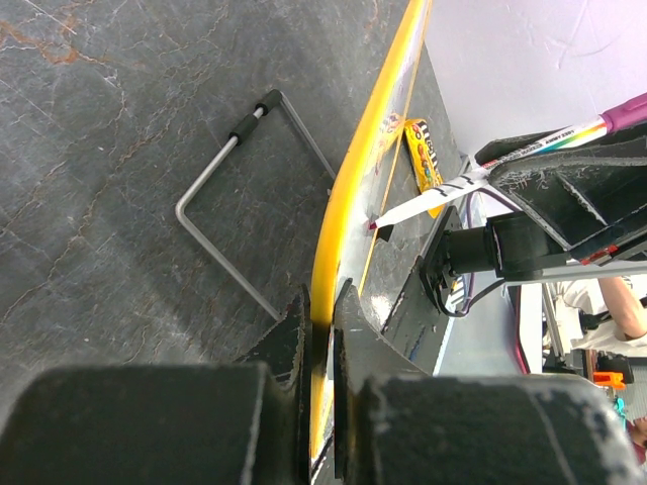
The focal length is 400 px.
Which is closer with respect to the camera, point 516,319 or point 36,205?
point 36,205

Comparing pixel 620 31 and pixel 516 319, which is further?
pixel 516 319

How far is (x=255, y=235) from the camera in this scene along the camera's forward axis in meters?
0.27

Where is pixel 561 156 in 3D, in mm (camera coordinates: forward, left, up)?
(193, -114, 43)

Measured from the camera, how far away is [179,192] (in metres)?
0.23

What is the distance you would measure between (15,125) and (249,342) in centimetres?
16.4

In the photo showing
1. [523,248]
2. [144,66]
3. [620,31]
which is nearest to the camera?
[144,66]

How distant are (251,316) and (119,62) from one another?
16.4 cm

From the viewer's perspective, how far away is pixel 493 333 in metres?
0.75

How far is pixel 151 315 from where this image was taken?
20.2 centimetres

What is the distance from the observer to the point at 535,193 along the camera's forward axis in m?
0.21

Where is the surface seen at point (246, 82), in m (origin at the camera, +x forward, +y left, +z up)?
(0.288, 0.061, 0.118)

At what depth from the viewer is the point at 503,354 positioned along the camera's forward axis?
0.79 metres

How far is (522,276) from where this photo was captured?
495mm

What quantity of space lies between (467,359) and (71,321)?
0.56m

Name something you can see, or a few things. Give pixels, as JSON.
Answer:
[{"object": "wire stand", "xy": [250, 121]}]

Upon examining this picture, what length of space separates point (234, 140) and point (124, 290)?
0.392 ft

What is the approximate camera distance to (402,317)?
0.44 meters
